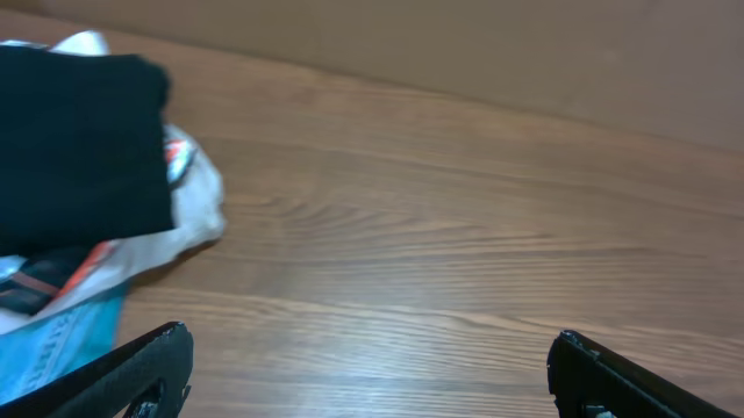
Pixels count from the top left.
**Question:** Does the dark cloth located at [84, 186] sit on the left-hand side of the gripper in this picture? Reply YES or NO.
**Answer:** YES

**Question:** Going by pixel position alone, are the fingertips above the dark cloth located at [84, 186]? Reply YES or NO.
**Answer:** NO

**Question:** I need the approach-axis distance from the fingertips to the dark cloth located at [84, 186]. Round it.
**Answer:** about 16 cm

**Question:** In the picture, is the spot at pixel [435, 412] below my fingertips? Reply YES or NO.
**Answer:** YES

